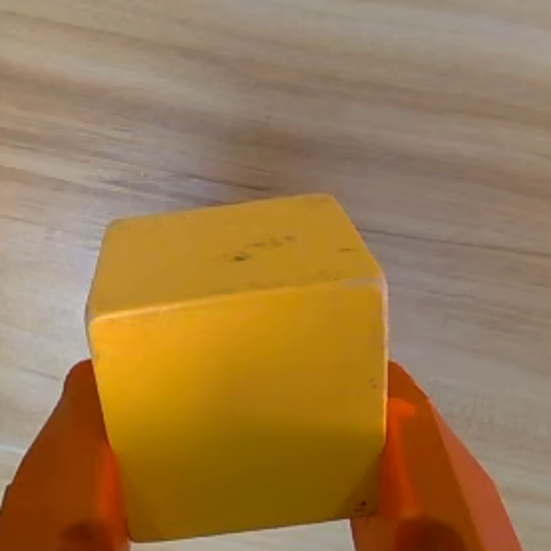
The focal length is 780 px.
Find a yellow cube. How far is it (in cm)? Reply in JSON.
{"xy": [235, 317], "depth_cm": 11.0}
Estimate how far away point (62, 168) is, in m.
0.24
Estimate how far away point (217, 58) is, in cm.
23.3
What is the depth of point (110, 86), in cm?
23.7
